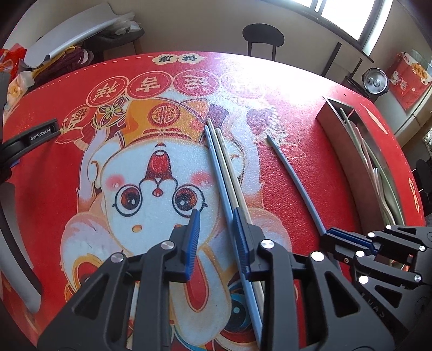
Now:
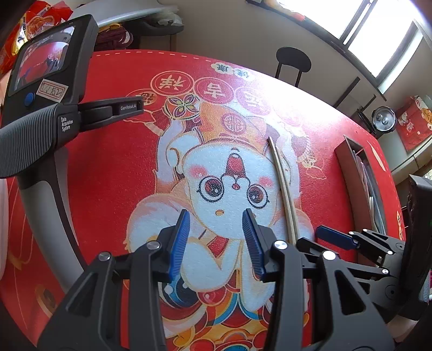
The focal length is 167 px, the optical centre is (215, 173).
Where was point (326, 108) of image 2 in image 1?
[300, 73]
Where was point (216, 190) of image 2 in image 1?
[133, 201]
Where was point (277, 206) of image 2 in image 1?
[220, 211]
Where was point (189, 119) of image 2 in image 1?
[114, 124]
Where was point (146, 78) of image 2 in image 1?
[84, 94]
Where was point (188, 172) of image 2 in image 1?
[104, 184]
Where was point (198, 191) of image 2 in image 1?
[114, 205]
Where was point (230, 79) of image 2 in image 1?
[171, 67]
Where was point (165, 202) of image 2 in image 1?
[84, 221]
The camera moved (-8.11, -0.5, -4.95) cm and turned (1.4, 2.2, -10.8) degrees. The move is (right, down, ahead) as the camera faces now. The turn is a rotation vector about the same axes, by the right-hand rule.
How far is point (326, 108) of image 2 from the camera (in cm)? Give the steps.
In image 1: (300, 73)
Lens distortion: too large to triangulate
Estimated depth: about 38.0 cm
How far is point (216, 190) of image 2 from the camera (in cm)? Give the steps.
In image 1: (133, 201)
Lens distortion: too large to triangulate
Estimated depth: about 17.7 cm
